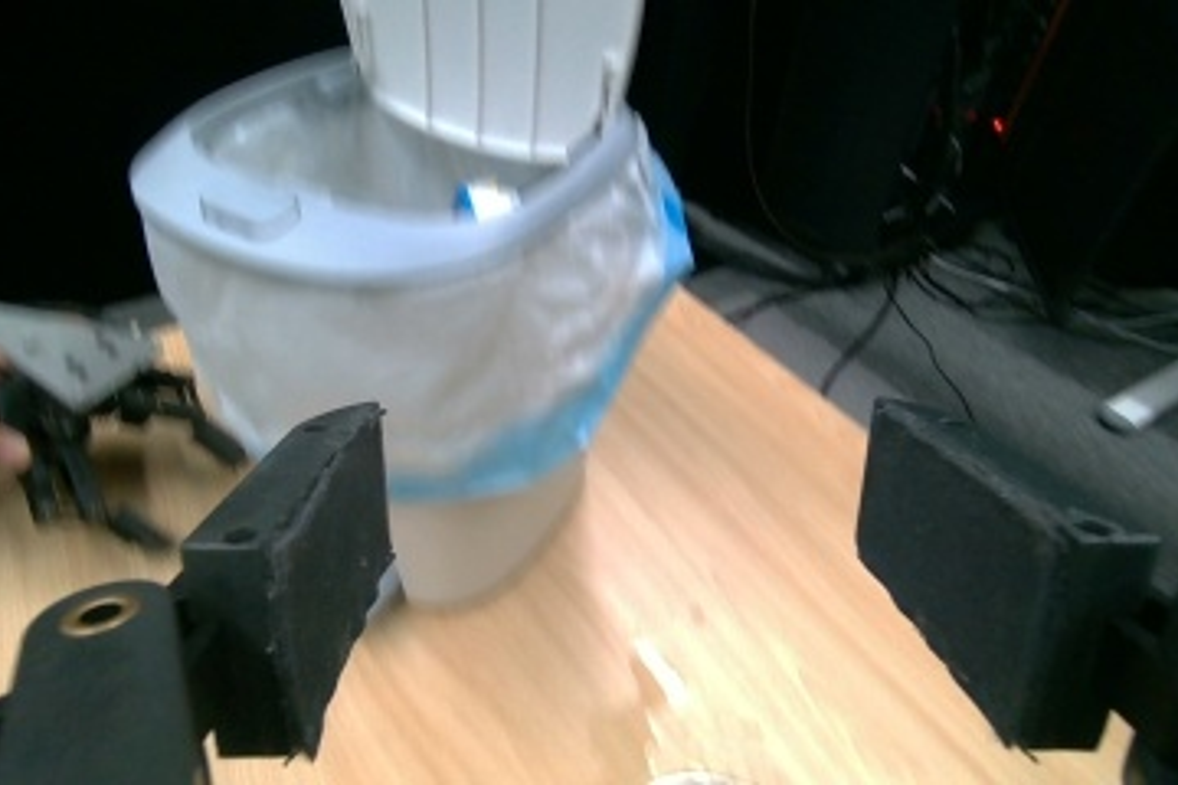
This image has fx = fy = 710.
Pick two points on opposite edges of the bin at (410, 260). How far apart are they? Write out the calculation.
Real size ≈ 21.6 cm
Edges: (189, 340), (685, 249)
Size in the image = √((685 − 189)² + (340 − 249)²) = 504 px
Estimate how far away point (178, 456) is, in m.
0.498
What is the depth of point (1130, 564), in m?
0.063
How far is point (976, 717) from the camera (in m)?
0.381
